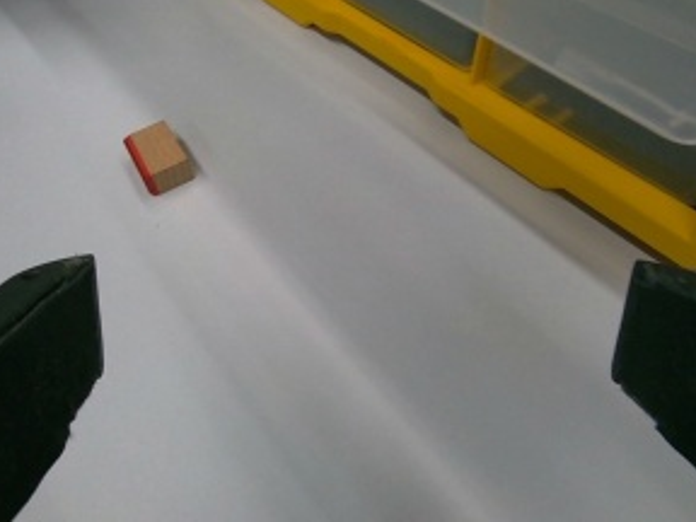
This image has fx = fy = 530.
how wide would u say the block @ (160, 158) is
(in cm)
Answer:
2.7 centimeters wide.
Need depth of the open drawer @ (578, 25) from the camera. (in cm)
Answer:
Roughly 20.1 centimeters.
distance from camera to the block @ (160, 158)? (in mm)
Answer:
The block @ (160, 158) sits about 267 millimeters away.
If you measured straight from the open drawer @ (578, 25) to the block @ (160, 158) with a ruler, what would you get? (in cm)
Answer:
Around 19.5 centimeters, point to point.
